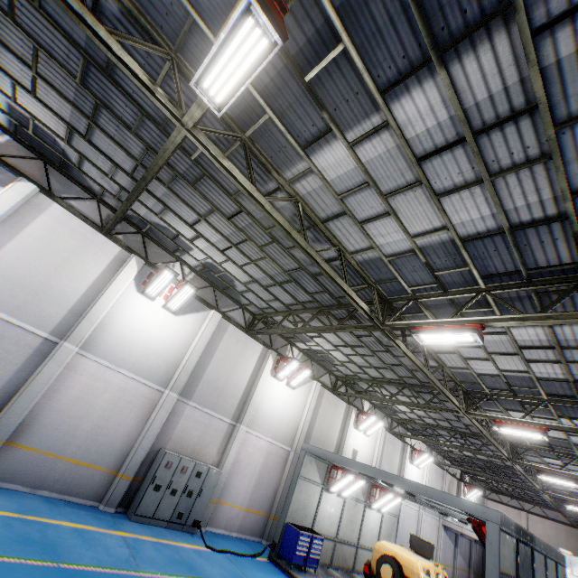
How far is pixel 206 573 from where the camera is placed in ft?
28.1

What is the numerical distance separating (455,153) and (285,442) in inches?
596

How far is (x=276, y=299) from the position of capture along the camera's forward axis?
12.8m

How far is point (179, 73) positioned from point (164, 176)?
11.5 feet

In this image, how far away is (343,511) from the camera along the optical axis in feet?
48.8

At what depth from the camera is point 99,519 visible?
903cm

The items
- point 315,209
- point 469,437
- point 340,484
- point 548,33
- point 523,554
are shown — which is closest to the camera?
point 548,33

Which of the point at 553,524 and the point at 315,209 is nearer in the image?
the point at 315,209

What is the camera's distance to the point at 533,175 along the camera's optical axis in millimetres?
5133

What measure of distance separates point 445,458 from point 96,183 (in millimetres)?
34824

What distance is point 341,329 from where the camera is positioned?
33.9 ft

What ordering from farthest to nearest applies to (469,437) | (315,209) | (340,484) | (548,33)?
(469,437)
(340,484)
(315,209)
(548,33)

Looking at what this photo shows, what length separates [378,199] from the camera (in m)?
6.69

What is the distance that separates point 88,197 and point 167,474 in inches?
427

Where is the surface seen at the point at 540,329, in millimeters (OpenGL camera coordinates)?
(7248, -1158, -8328)

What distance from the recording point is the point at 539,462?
1866 centimetres

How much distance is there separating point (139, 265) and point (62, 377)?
464 centimetres

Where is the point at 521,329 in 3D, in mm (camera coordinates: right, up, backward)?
(6940, -1199, -8625)

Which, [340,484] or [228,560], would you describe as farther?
[340,484]

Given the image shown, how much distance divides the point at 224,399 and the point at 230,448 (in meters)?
2.13

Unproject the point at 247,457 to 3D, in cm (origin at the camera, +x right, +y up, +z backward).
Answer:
(-201, -806, -1383)

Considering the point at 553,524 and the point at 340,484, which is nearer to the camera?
the point at 340,484

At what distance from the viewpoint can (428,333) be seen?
7.79 metres
